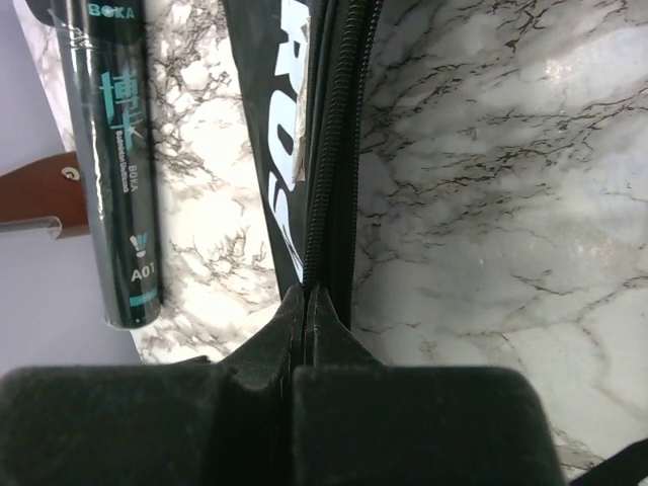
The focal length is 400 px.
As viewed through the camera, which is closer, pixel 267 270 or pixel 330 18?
pixel 330 18

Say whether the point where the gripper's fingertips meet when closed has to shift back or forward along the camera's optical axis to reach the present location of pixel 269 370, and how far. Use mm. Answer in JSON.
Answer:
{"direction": "back", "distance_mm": 74}

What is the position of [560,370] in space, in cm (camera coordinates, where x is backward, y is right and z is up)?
(-21.1, 12.6, -6.7)

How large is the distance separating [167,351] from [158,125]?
337mm

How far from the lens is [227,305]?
42.2 cm

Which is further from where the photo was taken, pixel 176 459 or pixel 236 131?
pixel 236 131

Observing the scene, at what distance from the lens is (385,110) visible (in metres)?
0.231

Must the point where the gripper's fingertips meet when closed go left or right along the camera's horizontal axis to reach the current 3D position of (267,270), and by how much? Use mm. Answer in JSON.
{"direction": "left", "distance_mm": 46}

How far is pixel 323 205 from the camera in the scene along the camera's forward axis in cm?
13.6

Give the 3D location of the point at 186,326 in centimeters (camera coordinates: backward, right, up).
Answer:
(-50.6, -17.9, -10.4)

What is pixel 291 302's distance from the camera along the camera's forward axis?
126mm

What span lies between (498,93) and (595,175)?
2.27 inches

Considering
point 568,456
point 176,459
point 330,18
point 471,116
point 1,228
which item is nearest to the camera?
point 176,459

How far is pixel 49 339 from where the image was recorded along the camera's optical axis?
2.005 ft

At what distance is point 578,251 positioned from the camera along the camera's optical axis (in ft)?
0.616

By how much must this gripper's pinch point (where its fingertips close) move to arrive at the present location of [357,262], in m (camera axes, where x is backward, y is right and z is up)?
(-0.133, 0.028, 0.007)

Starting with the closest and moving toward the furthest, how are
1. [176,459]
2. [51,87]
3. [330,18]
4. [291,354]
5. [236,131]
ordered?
1. [176,459]
2. [291,354]
3. [330,18]
4. [236,131]
5. [51,87]

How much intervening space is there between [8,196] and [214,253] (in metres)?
0.287

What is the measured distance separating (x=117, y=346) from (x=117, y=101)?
0.480 m

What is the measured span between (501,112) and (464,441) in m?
0.194

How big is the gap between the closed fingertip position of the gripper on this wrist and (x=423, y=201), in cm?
11.4

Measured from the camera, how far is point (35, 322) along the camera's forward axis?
1.963 feet

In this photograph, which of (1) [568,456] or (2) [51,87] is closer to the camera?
(1) [568,456]

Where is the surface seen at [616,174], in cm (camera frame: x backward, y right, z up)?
(-16.9, 12.5, 3.0)

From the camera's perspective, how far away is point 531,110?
18.2 cm

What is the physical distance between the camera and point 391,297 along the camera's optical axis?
27.2cm

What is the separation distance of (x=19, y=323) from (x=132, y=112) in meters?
0.422
